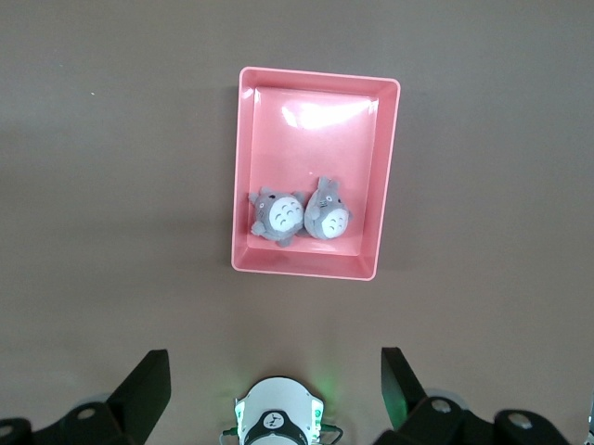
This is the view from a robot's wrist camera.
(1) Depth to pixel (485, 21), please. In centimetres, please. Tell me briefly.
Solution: Along the camera's viewing axis, pixel (485, 21) is 59.7 centimetres out.
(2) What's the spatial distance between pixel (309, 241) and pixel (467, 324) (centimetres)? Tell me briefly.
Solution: distance from pixel (309, 241) to pixel (467, 324) is roughly 36.7 centimetres
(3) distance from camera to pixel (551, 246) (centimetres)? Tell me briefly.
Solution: From the viewpoint of this photo, pixel (551, 246) is 68.7 centimetres away.
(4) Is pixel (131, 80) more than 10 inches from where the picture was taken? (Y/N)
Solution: Y
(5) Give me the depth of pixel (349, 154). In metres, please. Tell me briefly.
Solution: The camera sees pixel (349, 154) at a depth of 0.652 metres.
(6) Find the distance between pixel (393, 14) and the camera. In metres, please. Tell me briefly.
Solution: The depth of pixel (393, 14) is 0.596 metres.
